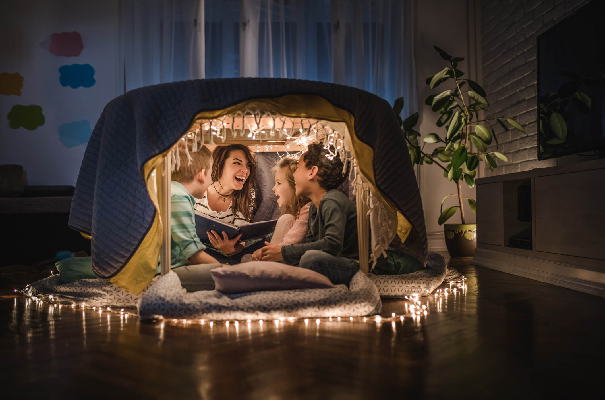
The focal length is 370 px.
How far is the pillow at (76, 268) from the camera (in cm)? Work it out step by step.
Opposite edges: (55, 265), (91, 259)
Real size ~ 16.2 cm
Apparent size = sqrt((91 - 55)**2 + (265 - 259)**2) = 36 px
Depth = focal length * real size / apparent size = 370 * 16.2 / 36 = 166.5 cm
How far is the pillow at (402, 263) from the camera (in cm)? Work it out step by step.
Opposite edges: (374, 267), (426, 267)
Real size ~ 23.9 cm
Apparent size = 426 - 374 = 52 px
Depth = focal length * real size / apparent size = 370 * 23.9 / 52 = 170.1 cm
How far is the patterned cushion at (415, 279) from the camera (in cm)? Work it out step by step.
Opposite edges: (379, 293), (452, 268)
Real size ~ 33.1 cm
Apparent size = sqrt((452 - 379)**2 + (293 - 268)**2) = 77 px
Depth = focal length * real size / apparent size = 370 * 33.1 / 77 = 159.1 cm
